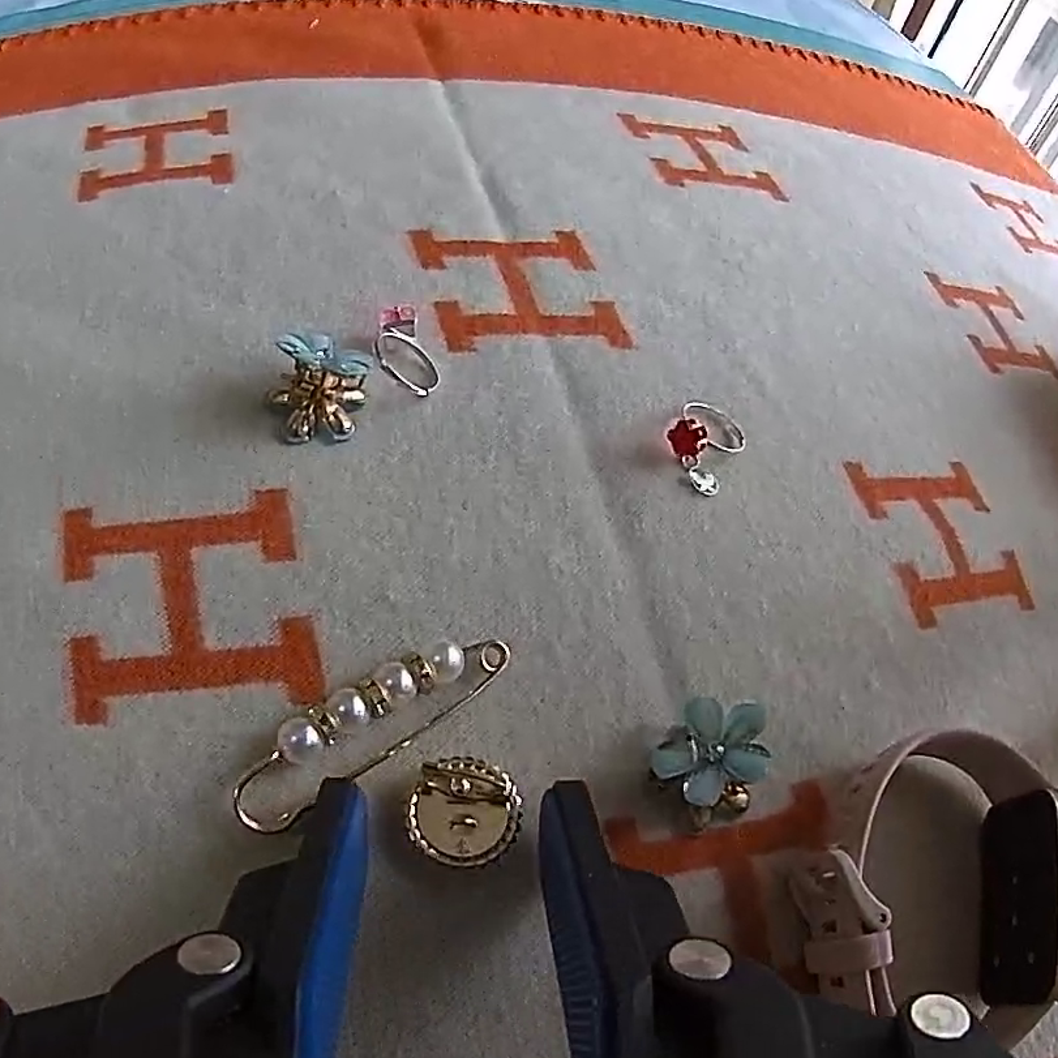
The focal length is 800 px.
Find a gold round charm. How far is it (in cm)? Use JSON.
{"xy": [462, 806], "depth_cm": 13.0}
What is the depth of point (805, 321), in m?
0.195
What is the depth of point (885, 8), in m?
0.493
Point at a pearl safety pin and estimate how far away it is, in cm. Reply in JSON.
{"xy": [412, 677], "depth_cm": 13.9}
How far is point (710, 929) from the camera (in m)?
0.126
